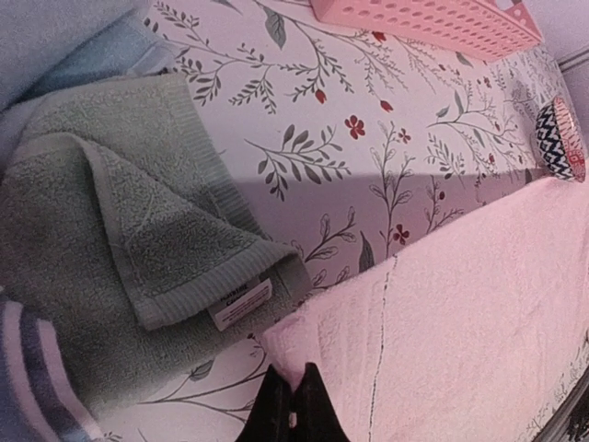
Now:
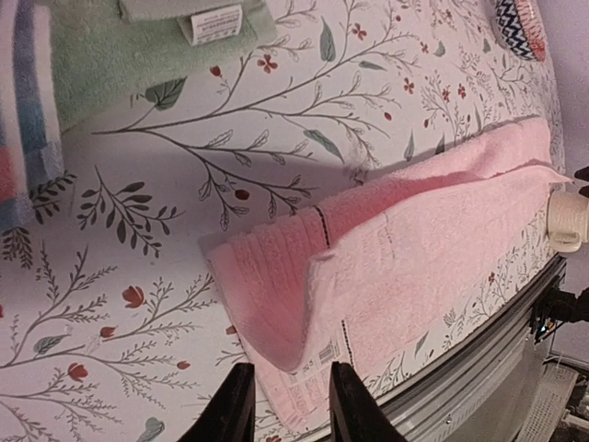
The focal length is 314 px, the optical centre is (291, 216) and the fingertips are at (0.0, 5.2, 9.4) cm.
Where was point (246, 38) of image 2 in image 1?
[278, 301]
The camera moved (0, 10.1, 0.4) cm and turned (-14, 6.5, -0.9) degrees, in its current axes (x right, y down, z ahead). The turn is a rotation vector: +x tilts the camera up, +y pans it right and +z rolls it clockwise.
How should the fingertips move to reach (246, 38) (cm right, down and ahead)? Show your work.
Match in image 1: (278, 301)
Lens distortion: too large to triangulate
Depth by eye ≈ 15.1 cm
Right of the camera ≈ -2.5 cm
Down from the camera ≈ -9.7 cm
From the fingertips = (right, down, depth) - fingertips = (-2.5, -9.7, 15.1) - (0.0, 5.2, 9.4) = (-2.5, -14.9, 5.7) cm
Between the fingers? no
